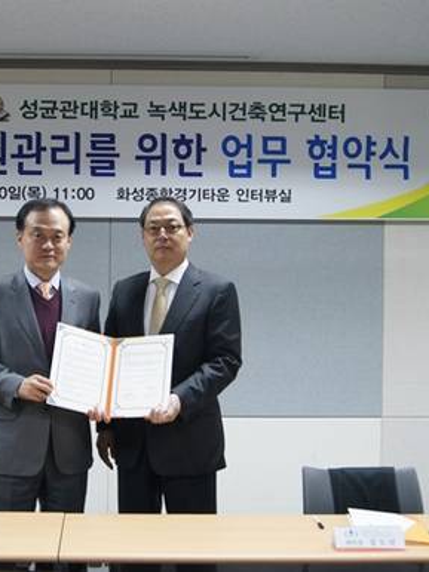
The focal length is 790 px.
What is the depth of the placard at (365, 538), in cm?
222.0
